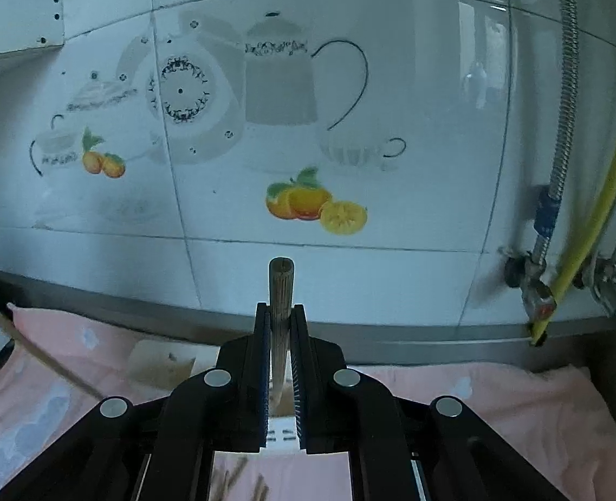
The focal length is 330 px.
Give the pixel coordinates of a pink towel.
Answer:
(467,398)

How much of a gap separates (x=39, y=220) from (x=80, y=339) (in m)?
0.204

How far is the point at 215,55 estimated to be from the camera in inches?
9.91

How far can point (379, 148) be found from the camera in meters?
0.285

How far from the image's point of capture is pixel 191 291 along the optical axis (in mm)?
405

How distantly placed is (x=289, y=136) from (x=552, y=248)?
31.8 centimetres

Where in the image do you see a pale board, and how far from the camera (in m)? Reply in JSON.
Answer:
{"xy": [161, 364], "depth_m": 0.336}

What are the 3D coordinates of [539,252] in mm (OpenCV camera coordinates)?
(240, 6, 283)

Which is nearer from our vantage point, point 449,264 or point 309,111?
point 309,111

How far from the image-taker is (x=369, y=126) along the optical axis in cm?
27.6

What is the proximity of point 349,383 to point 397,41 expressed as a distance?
0.866 feet

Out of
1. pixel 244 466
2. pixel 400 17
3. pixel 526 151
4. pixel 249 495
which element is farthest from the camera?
pixel 244 466

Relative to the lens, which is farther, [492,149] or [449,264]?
[449,264]

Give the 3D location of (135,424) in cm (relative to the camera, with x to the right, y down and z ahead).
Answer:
(-3.9, 4.2, 6.3)

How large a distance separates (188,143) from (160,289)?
209 mm

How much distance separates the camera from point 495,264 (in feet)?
1.097

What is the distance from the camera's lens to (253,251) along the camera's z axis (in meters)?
0.359

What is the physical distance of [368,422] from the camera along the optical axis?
66mm

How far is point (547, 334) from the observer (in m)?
0.356
